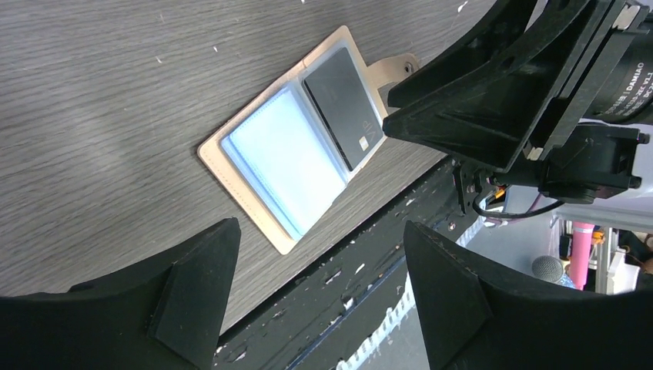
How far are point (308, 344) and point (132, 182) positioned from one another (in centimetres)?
19.1

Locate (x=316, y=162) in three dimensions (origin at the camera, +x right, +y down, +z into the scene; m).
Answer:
(-0.007, -0.018, 0.250)

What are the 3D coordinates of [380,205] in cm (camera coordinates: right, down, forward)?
(5.2, 1.9, 32.2)

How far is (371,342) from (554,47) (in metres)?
0.29

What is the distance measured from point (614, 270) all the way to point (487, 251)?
97.0 centimetres

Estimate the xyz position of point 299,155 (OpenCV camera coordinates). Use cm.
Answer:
(-1.9, -2.2, 23.8)

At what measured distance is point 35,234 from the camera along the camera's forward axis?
156 mm

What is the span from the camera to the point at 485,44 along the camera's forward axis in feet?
0.68

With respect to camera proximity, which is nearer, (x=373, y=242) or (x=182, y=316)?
(x=182, y=316)

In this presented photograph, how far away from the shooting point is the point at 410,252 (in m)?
0.14

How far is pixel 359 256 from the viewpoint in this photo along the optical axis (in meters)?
0.31

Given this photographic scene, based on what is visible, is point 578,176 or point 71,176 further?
point 578,176

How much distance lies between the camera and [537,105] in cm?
17.7

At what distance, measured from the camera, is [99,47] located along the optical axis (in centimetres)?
16.4

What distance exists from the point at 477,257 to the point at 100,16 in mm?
199

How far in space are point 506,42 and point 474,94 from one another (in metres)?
0.05

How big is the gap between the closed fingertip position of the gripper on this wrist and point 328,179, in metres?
0.12

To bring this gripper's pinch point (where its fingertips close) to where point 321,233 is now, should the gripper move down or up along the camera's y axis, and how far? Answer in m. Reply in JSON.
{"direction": "down", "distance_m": 0.021}

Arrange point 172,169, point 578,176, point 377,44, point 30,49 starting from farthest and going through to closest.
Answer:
point 578,176
point 377,44
point 172,169
point 30,49

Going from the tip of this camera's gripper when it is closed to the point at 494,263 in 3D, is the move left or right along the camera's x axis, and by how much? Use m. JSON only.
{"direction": "right", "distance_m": 0.051}

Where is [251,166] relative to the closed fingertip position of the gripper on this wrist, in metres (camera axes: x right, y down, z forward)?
(-0.045, -0.031, 0.067)

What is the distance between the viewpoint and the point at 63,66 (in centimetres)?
15.5

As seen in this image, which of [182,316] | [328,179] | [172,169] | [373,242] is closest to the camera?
[182,316]

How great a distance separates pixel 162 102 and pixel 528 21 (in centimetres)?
22.0

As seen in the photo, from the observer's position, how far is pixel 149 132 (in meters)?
0.18

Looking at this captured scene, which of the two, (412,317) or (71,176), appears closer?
(71,176)

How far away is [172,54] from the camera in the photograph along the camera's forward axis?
0.19m
